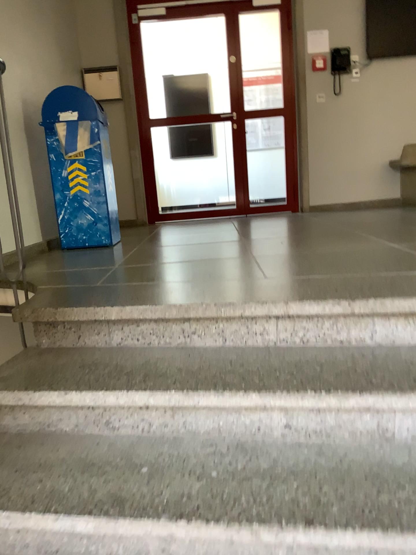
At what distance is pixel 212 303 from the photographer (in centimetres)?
154

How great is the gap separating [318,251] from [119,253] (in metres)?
1.24

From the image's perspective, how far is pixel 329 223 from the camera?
345cm

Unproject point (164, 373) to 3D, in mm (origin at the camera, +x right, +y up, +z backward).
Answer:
(-130, -311, -1408)

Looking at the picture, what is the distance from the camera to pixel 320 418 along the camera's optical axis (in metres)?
1.28

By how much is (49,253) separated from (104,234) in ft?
1.27

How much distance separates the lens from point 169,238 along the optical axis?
3.30m

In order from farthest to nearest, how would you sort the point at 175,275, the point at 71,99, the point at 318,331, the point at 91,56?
1. the point at 91,56
2. the point at 71,99
3. the point at 175,275
4. the point at 318,331

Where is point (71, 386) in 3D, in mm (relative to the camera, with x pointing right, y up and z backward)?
(-409, -345, -1384)

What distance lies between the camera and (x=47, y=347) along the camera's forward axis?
1.70 meters

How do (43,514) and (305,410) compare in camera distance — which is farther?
(305,410)

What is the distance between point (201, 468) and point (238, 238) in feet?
6.42

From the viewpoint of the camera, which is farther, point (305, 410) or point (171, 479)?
point (305, 410)

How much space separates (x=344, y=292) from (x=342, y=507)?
70 cm

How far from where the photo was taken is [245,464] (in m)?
1.20

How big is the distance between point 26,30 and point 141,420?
2.97 metres

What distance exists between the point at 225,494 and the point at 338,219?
296 cm

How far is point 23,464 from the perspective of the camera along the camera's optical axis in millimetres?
1279

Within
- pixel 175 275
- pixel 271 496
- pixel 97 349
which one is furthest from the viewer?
pixel 175 275

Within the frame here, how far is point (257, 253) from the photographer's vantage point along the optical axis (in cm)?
238

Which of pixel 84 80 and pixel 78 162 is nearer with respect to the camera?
pixel 78 162

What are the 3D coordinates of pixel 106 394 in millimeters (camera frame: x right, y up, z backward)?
(-293, -358, -1335)

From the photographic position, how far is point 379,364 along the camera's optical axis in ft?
4.48
